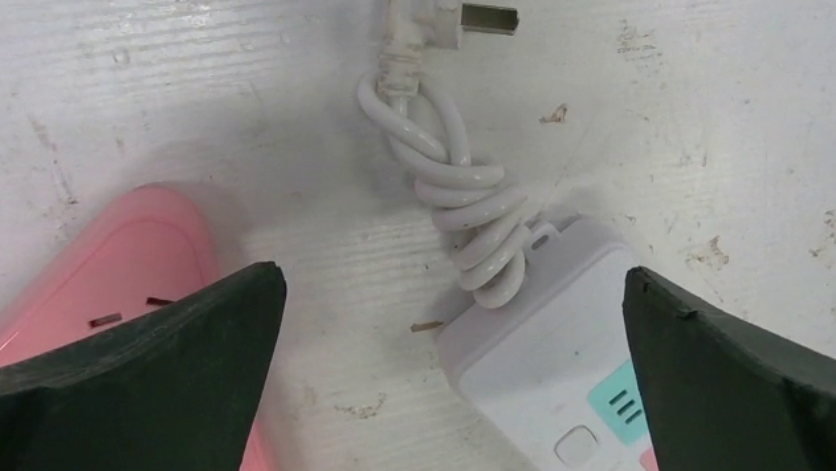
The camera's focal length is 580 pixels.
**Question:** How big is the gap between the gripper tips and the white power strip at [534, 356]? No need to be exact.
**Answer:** About 0.07 metres straight-line.

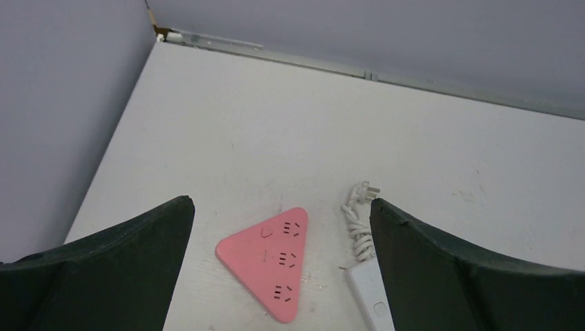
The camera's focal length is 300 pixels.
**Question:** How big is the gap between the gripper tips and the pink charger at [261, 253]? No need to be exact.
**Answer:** About 0.26 metres straight-line.

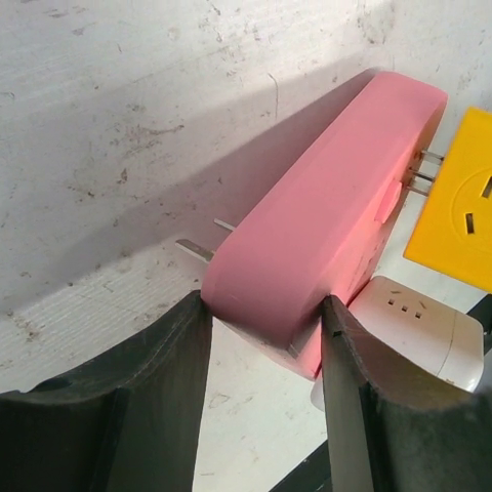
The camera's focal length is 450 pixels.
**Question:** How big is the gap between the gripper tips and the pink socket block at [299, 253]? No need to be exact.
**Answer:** About 0.03 metres straight-line.

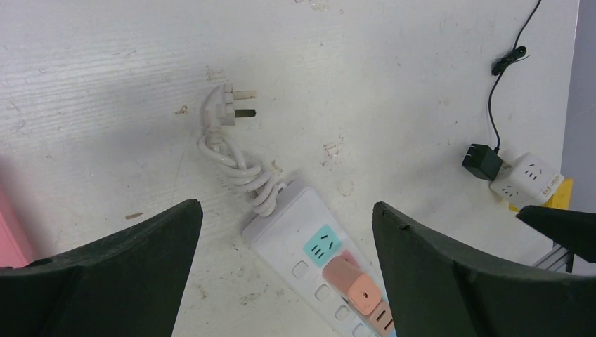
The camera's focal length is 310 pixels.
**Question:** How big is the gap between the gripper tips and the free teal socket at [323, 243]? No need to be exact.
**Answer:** About 0.16 metres straight-line.

